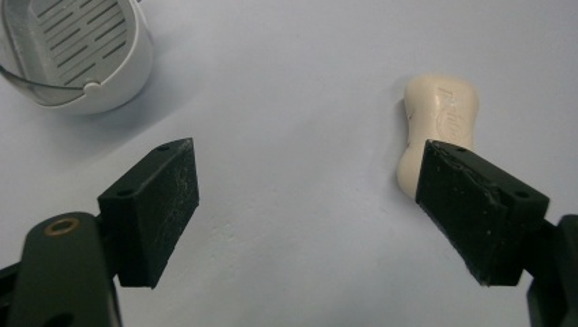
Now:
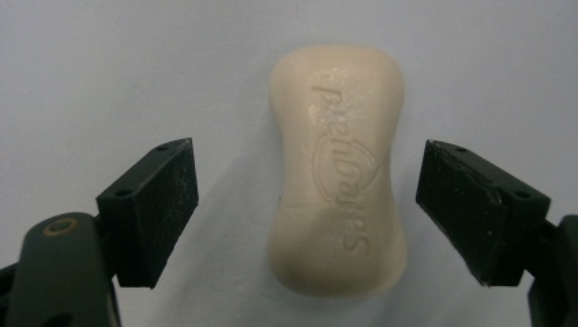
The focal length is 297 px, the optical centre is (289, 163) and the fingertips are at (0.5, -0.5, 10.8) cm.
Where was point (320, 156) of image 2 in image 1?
[441, 119]
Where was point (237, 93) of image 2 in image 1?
[377, 94]
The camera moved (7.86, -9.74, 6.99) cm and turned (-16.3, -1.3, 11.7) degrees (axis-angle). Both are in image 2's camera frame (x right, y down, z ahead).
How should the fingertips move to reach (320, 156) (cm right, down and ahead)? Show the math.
In image 1: (441, 119)
Lens distortion: small
Without the rotation = (441, 119) rotated by (16.3, 1.3, -11.7) degrees = (444, -10)
Parallax in y = -10 - 156 = -166 px
Pixels from centre = -10 - 163 = -173 px
Depth = (focal length * move down - pixels from centre * move ahead) / parallax = (297 * (-9.74) - (-173) * 6.99) / (-166) = (-2892.78 - (-1209.27)) / (-166) = -1683.51 / (-166) = 10.1 cm
Right of the camera = (x - centre x) * depth / focal length = (320 - 289) * 10.1 / 297 = 1.1 cm
Down from the camera = (y - centre y) * depth / focal length = (156 - 163) * 10.1 / 297 = -0.2 cm
From the fingertips = (right, down, depth) - fingertips = (1.1, -0.2, 10.1) - (0.5, -0.5, 10.8) = (0.6, 0.3, -0.7) cm
Between the fingers? yes
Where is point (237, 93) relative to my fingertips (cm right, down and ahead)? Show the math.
In image 1: (377, 94)
Lens distortion: small
Without the rotation = (377, 94) rotated by (16.3, 1.3, -11.7) degrees = (369, -25)
Parallax in x = 369 - 237 = 132 px
Pixels from centre = 369 - 289 = 80 px
Depth = (focal length * move right - pixels from centre * move ahead) / parallax = (297 * 7.86 - 80 * 6.99) / 132 = (2334.42 - 559.2) / 132 = 1775.22 / 132 = 13.4 cm
Right of the camera = (x - centre x) * depth / focal length = (237 - 289) * 13.4 / 297 = -2.3 cm
Down from the camera = (y - centre y) * depth / focal length = (93 - 163) * 13.4 / 297 = -3.2 cm
From the fingertips = (right, down, depth) - fingertips = (-2.3, -3.2, 13.4) - (0.5, -0.5, 10.8) = (-2.8, -2.7, 2.6) cm
Between the fingers? no
